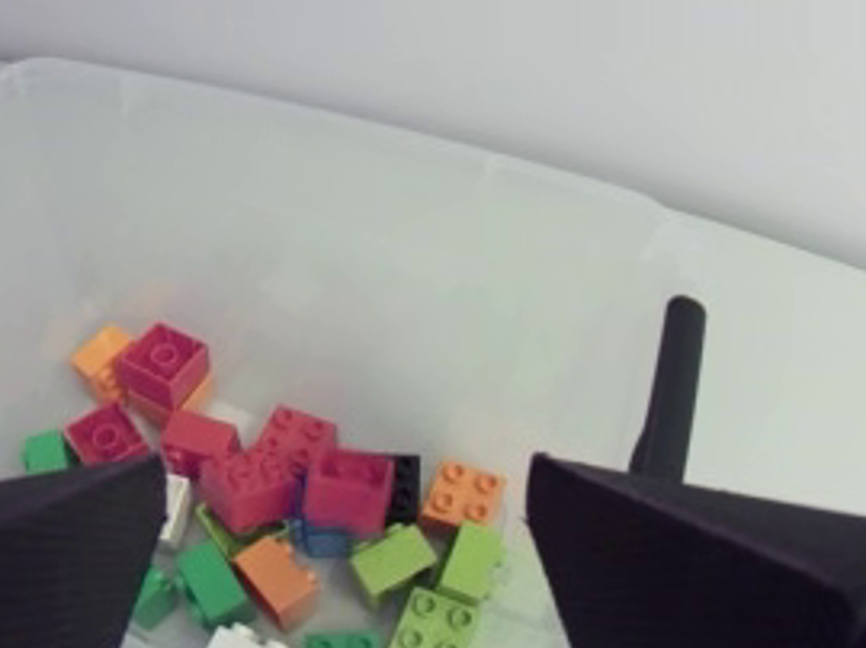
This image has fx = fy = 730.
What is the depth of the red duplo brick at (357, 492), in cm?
29.7
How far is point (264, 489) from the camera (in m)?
0.295
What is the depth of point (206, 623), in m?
0.275
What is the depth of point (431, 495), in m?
0.316
